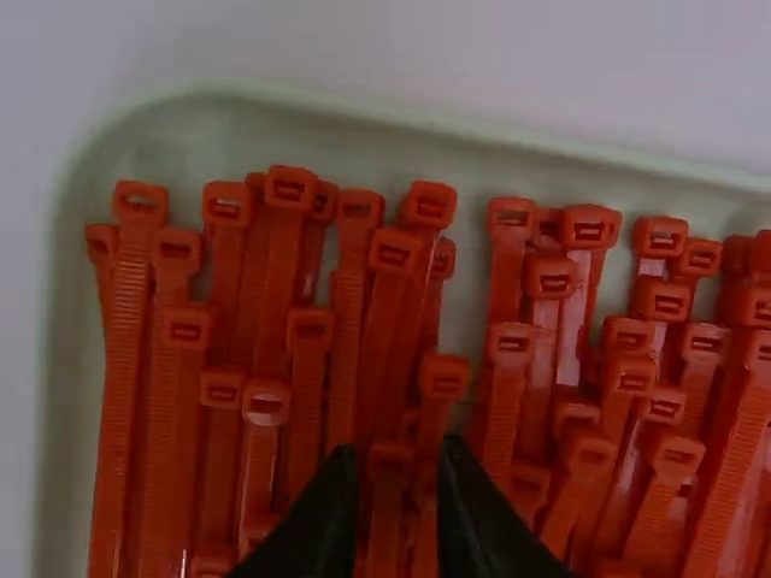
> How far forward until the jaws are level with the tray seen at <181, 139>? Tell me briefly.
2.9 cm or so.
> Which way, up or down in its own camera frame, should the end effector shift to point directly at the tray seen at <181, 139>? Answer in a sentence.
Shift up.
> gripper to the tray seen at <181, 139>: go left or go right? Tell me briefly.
Hmm, left.
